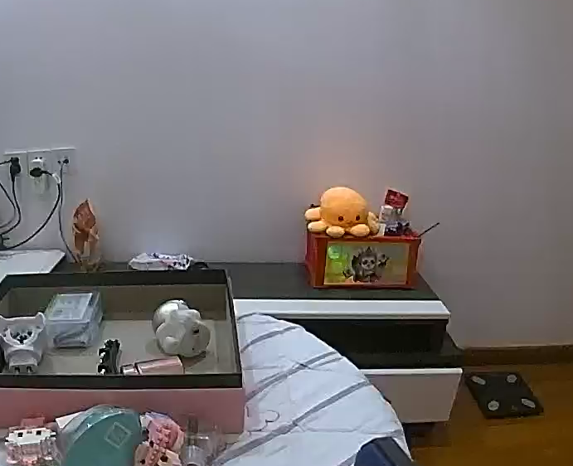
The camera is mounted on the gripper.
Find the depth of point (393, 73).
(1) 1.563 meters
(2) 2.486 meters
(1)
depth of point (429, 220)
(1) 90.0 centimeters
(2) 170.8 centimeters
(2)
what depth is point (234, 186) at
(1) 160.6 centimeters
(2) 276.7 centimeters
(1)
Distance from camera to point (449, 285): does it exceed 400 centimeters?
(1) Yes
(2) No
(2)
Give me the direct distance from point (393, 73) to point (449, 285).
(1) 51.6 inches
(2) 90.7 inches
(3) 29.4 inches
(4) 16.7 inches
(3)
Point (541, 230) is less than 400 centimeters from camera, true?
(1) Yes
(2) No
(1)
